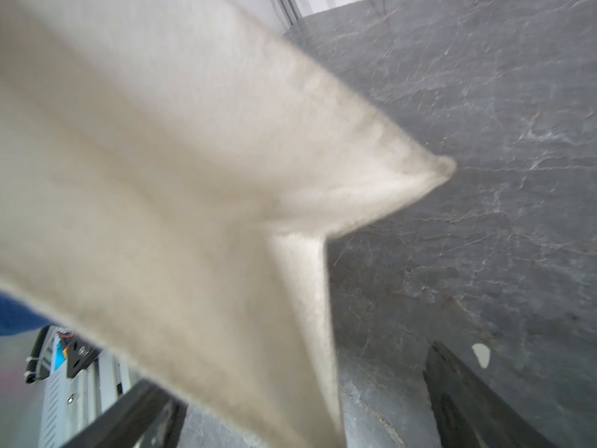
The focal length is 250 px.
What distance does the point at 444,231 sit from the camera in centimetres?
20.2

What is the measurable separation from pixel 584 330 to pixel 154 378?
208 millimetres

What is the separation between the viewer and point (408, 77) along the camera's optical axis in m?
0.325

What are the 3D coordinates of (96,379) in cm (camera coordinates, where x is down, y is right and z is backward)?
(18.2, -25.3, -32.8)

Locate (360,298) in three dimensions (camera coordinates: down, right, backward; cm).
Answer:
(5.6, 5.2, -20.9)

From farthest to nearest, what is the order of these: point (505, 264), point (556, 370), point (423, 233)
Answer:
point (423, 233)
point (505, 264)
point (556, 370)

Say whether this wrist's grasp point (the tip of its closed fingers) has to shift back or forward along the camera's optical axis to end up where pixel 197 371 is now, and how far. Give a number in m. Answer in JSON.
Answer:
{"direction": "back", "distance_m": 0.027}

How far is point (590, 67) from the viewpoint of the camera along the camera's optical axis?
20.9cm

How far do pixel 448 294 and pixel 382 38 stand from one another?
1.344 feet

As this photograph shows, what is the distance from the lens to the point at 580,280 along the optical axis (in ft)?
0.484

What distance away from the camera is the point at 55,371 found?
377 mm

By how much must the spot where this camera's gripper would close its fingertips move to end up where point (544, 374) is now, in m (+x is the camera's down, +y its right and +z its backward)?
(0.029, 0.132, -0.040)

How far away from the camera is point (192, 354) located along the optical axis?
0.071 metres

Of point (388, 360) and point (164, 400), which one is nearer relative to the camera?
point (164, 400)

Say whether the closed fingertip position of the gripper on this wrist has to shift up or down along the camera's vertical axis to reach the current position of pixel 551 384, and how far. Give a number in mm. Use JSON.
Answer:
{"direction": "down", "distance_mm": 32}

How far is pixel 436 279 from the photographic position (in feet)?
0.613

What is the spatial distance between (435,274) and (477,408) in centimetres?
13.4

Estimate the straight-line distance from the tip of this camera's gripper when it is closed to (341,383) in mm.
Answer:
109

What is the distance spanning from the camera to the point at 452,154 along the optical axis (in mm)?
234

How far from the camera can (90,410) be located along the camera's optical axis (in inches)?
11.95

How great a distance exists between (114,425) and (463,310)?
189 millimetres

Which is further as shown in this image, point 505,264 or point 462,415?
point 505,264

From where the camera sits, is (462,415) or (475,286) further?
(475,286)

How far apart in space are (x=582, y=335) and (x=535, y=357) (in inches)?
1.03

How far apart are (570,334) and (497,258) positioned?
5.2 centimetres

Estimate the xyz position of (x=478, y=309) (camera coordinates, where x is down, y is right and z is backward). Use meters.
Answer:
(0.053, 0.120, -0.166)

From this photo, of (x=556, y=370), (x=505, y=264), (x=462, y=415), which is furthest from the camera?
(x=505, y=264)
